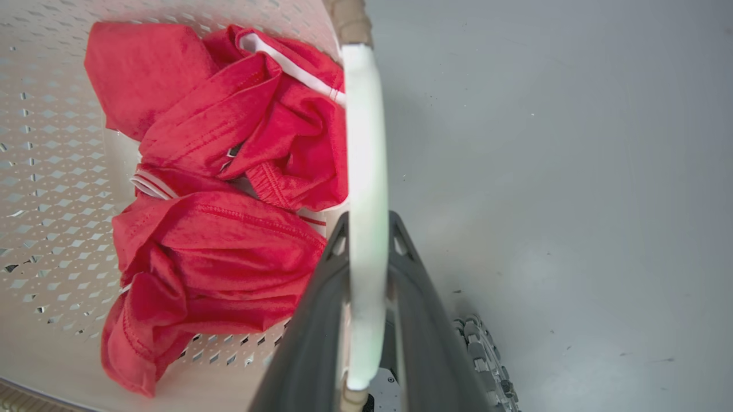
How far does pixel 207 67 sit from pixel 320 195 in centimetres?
10.9

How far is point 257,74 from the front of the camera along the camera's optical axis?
178mm

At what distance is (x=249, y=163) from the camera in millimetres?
192

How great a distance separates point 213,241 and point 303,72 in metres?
0.123

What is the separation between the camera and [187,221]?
7.12 inches

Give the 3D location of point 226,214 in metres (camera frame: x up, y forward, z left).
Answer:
(-0.007, 0.185, 0.090)

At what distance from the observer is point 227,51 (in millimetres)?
184

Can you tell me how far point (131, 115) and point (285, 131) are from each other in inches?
4.19

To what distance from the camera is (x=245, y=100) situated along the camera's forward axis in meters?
0.175

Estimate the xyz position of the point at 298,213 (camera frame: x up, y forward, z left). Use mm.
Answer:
(-8, 216, 50)

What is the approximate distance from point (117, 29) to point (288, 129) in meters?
0.131

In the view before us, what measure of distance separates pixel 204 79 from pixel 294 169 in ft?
0.254

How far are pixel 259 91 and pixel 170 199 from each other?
0.296ft

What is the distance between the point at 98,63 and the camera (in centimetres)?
18.2

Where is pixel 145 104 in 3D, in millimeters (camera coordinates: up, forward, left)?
(66, 185, 146)

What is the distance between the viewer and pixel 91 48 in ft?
0.594

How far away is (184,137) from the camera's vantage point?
17.9 cm

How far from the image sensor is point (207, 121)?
0.579ft
